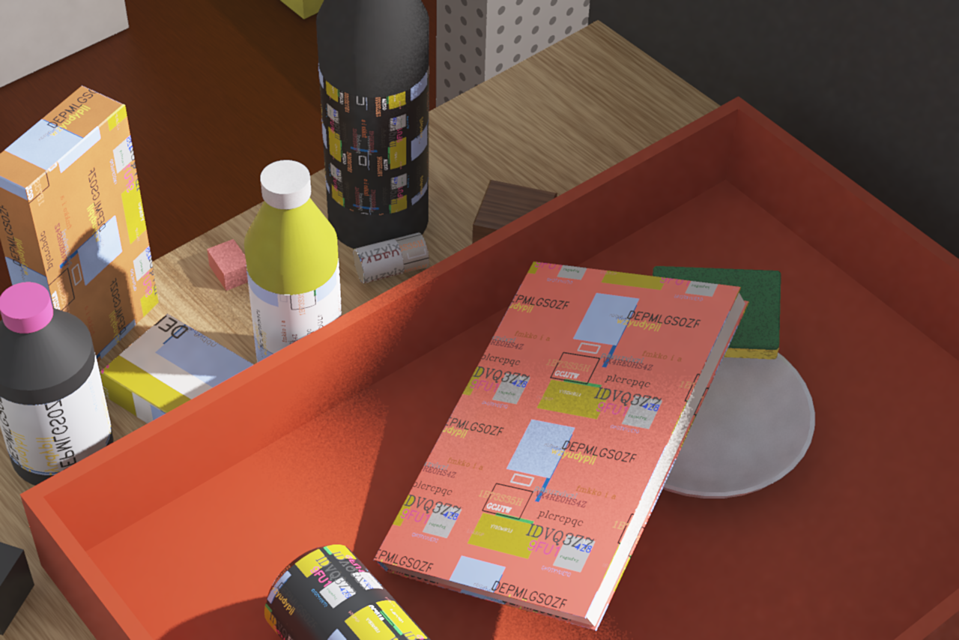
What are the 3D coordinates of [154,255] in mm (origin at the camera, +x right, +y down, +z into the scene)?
(-450, -89, 2357)

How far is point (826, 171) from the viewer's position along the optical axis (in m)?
1.22

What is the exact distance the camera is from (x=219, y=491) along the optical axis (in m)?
1.11

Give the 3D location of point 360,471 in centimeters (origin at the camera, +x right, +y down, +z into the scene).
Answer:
(-7.8, 9.9, 112.1)

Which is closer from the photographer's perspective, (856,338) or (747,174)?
(856,338)

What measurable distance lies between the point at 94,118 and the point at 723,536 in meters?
0.48

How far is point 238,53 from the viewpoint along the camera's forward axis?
2.65 meters

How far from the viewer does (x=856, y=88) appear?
1.25m

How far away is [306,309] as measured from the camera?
3.581ft

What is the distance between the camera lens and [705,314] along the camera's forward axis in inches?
41.52

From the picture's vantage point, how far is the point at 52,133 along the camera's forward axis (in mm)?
1063

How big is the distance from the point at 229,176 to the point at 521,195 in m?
1.29

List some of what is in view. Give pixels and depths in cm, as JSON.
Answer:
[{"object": "bottle", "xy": [48, 386], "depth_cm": 103.6}, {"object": "battery", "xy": [391, 258], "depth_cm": 122.5}]

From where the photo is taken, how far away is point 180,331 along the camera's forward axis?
1.17 metres

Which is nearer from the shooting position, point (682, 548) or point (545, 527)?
point (545, 527)

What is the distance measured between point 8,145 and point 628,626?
1713 mm

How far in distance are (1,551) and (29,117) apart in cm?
162.3

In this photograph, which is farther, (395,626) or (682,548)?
(682,548)
